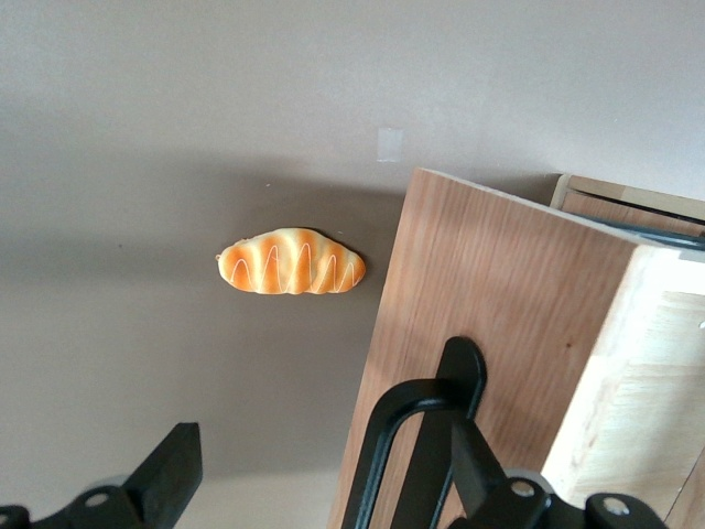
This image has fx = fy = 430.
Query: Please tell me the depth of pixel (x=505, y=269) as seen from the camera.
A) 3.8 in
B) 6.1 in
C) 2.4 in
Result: B)
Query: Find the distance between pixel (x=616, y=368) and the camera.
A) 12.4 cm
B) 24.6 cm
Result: A)
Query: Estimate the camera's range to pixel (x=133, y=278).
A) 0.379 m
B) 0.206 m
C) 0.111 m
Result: A)
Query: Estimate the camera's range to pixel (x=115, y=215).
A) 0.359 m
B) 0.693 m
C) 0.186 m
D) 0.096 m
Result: A)
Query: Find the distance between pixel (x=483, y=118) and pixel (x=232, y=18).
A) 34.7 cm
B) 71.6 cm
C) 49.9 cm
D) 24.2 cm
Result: D)
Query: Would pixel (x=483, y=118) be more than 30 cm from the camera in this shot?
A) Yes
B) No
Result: A)
